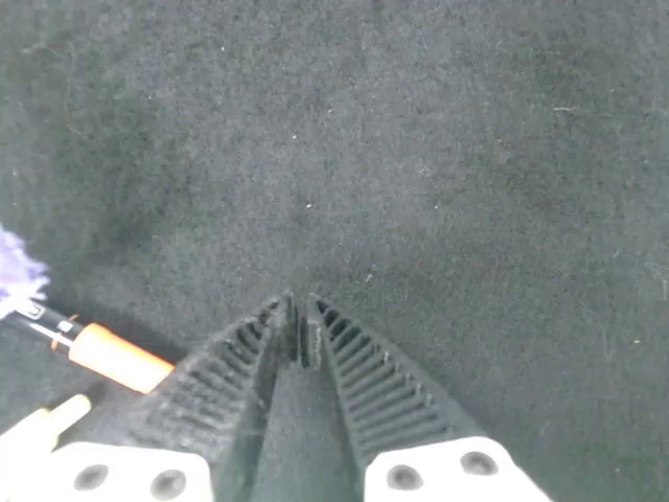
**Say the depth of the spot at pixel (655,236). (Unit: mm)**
about 148 mm

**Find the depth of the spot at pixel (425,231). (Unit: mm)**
about 142 mm

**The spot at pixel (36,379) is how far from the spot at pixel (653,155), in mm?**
about 194 mm

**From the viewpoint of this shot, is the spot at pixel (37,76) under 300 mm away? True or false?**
true

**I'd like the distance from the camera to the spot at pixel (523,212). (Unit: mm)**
about 145 mm

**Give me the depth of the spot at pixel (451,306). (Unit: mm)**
about 141 mm

